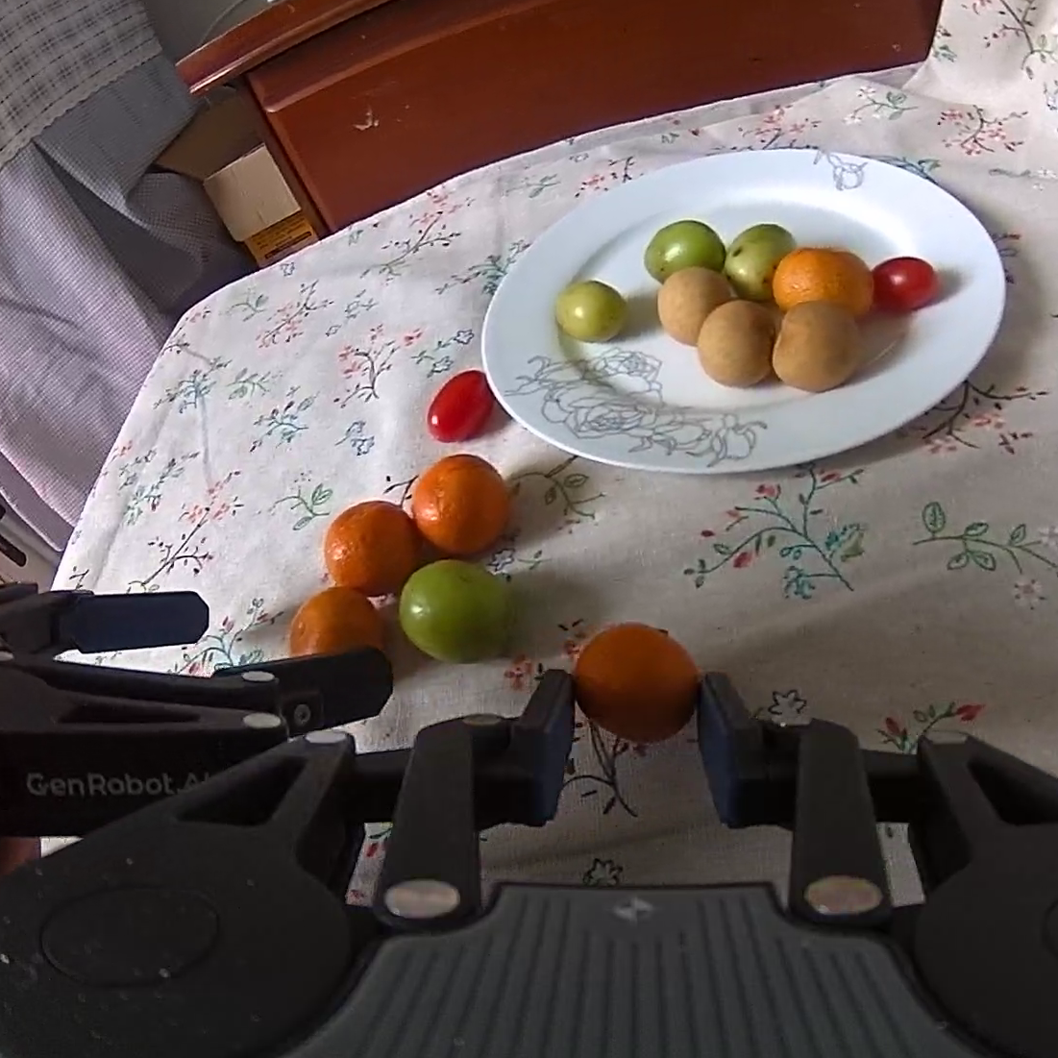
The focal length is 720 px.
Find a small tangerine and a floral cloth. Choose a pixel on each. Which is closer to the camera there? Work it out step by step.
Small tangerine: pixel (638, 681), depth ≈ 13.9 cm
Floral cloth: pixel (1025, 547), depth ≈ 17.8 cm
Depths: 13.9 < 17.8
Answer: small tangerine
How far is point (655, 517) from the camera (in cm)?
21.8
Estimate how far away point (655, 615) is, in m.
0.200
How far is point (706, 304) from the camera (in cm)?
24.1
